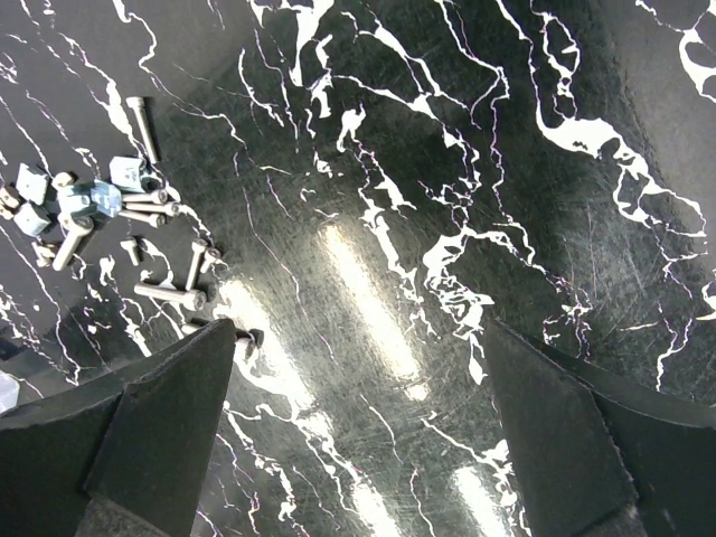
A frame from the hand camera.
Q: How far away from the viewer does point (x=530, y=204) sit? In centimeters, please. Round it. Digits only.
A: 20
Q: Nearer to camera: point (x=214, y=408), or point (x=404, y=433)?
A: point (x=214, y=408)
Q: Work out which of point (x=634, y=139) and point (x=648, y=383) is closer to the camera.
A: point (x=634, y=139)
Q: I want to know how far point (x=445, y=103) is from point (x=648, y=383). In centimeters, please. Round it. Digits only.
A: 17
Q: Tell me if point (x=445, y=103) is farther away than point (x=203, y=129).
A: no
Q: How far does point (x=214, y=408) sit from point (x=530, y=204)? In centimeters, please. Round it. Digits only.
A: 16
